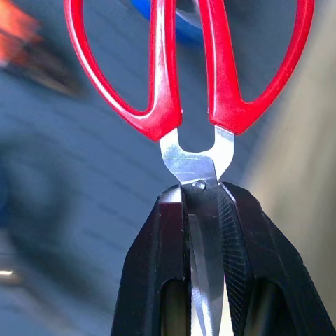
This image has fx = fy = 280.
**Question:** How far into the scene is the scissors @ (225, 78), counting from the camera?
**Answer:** 9.4 centimetres

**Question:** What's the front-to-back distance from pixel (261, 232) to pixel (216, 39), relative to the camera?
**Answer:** 2.5 centimetres

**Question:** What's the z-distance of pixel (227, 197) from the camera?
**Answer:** 8.7 centimetres

